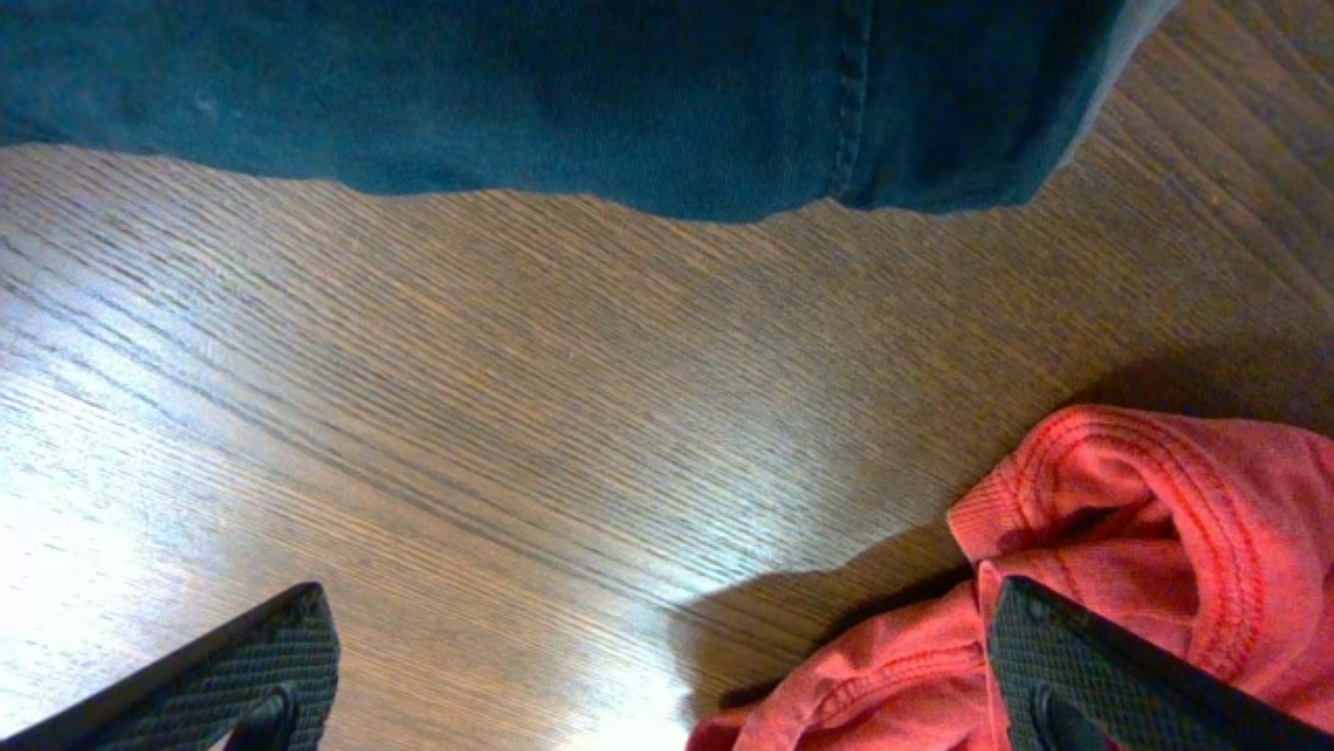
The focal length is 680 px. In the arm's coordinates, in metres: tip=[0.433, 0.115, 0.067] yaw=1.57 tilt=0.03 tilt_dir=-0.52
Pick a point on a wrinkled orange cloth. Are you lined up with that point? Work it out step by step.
Wrinkled orange cloth: pixel (1159, 512)
Where the gripper would land: (670, 370)
Gap right in the image ≈ 0.115 m
Gap up in the image ≈ -0.026 m
Image right, in the arm's axes = (cos(yaw), sin(yaw)) = (cos(1.57), sin(1.57)) = (0.001, 1.000)
Image up, in the arm's axes = (-sin(yaw), cos(yaw)) = (-1.000, 0.001)
Move = gap right × image right + gap up × image up = 0.115 × (0.001, 1.000) + (-0.026) × (-1.000, 0.001) = (0.026, 0.115) m
Target = tip + move = (0.433, 0.115) + (0.026, 0.115) = (0.459, 0.230) m
Distance to move = √(0.026² + 0.115²) = 0.118 m
Lined up (within 0.02 m)? 0.118 ≥ 0.02, so no
